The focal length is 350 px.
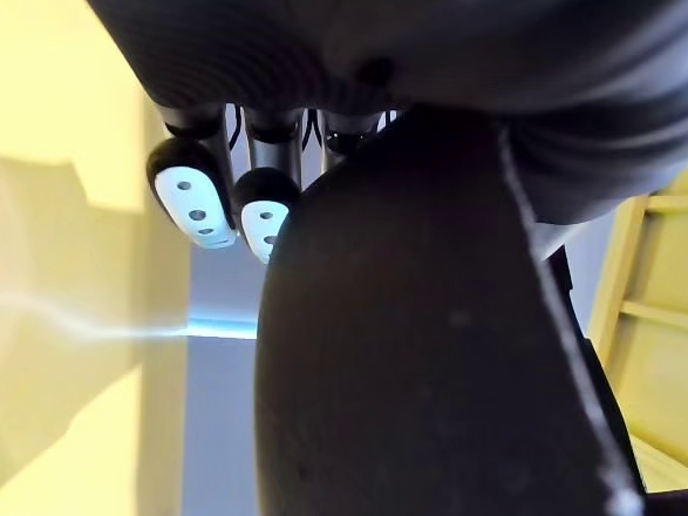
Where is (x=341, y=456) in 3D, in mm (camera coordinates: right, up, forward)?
(-1, -39, 67)

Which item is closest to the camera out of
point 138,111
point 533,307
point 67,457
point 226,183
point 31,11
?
point 533,307

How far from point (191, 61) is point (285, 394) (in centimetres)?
7.0

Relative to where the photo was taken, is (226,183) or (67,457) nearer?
(226,183)

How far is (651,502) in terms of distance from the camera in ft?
0.21

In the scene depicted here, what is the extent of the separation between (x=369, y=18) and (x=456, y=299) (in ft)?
0.16

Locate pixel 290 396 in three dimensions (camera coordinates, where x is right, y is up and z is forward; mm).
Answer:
(-12, -30, 76)

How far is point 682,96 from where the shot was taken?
53mm

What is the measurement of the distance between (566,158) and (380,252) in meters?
0.04

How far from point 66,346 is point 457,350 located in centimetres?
22.2

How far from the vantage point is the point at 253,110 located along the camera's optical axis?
95 mm

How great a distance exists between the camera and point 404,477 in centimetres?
6.1

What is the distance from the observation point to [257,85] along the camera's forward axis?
0.253ft

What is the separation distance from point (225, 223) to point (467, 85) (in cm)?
9.3

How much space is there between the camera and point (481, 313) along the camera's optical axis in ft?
0.20

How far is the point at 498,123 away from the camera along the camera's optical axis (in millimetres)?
67

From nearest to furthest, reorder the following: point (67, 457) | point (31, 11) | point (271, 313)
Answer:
point (271, 313) → point (31, 11) → point (67, 457)

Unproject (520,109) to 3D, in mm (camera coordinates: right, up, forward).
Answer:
(31, 26, 63)

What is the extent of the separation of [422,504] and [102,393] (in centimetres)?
25.9

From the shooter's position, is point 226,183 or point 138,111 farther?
point 138,111

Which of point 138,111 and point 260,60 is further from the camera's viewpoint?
point 138,111

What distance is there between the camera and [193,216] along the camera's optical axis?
12.2 cm

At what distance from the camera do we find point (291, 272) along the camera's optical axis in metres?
0.08
